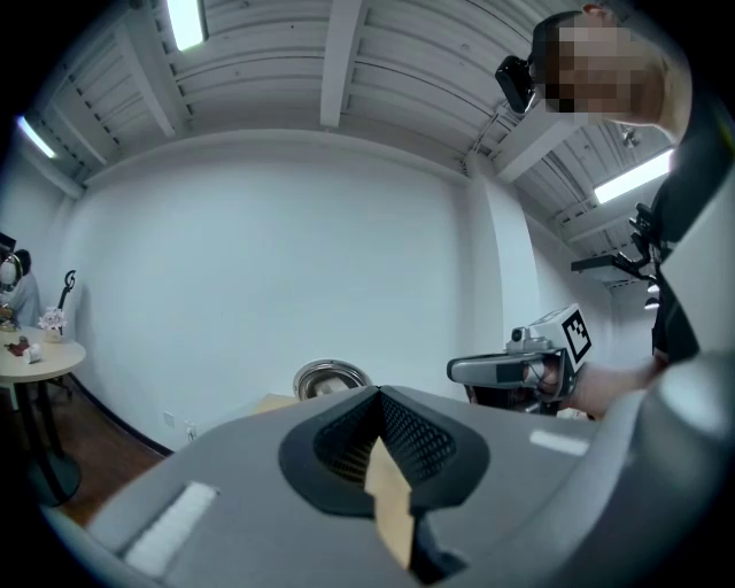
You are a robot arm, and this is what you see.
> Is the distance from the camera to the spot at (417, 194) smaller than the distance from the camera to the spot at (294, 263)? Return a boolean.
false
> Say the depth of the spot at (275, 318). Use centimeters. No need to be exact. Reply in plain English.
The spot at (275, 318) sits about 86 centimetres away.
> Depth order question: does the spot at (392, 369) come after the spot at (418, 155) going away from the camera? Return a boolean.
false
> How far does the spot at (215, 377) lie from the point of view of this shot? Use centimeters. No need to be exact. Reply in plain English.
73 centimetres.
